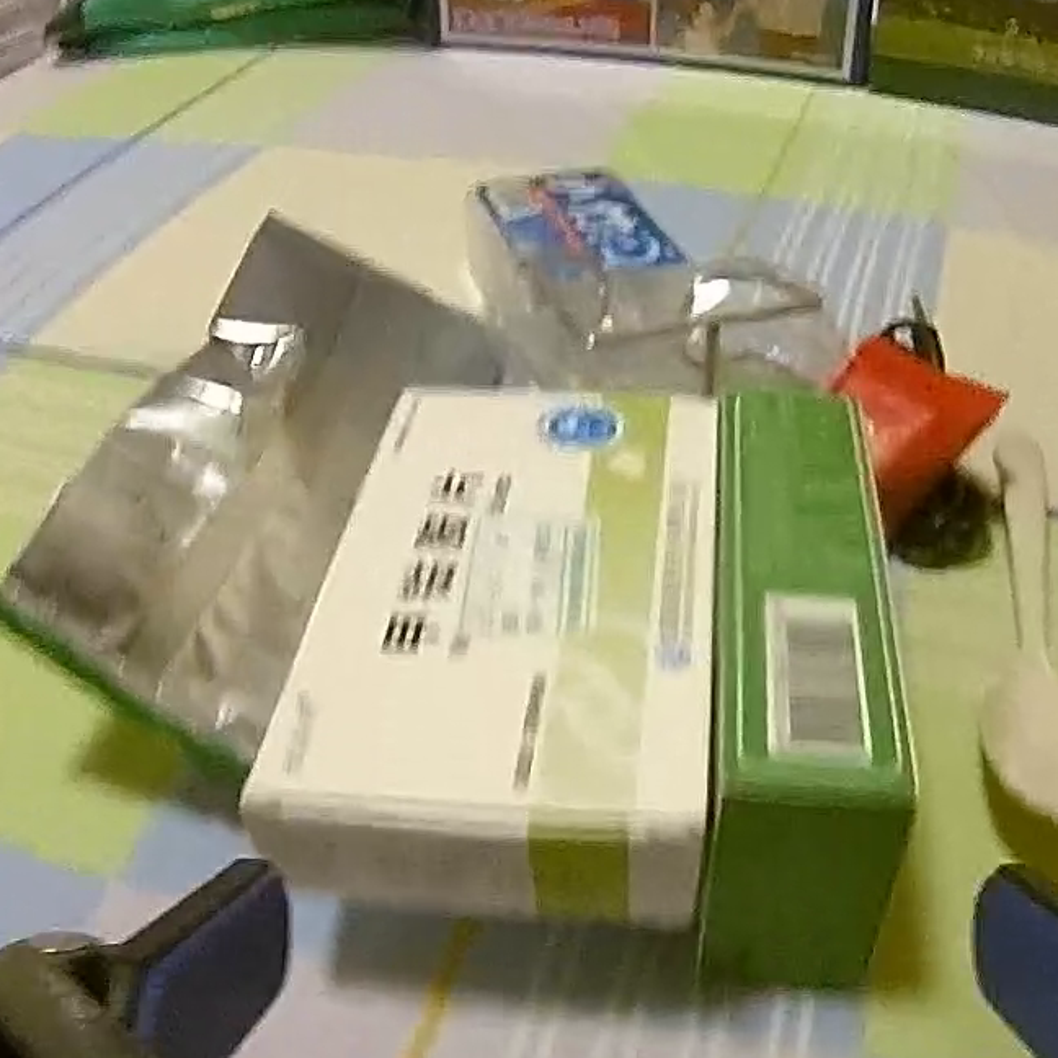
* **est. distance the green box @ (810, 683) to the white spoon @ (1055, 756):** 8.3 cm
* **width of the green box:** 3.0 cm
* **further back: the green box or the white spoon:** the white spoon
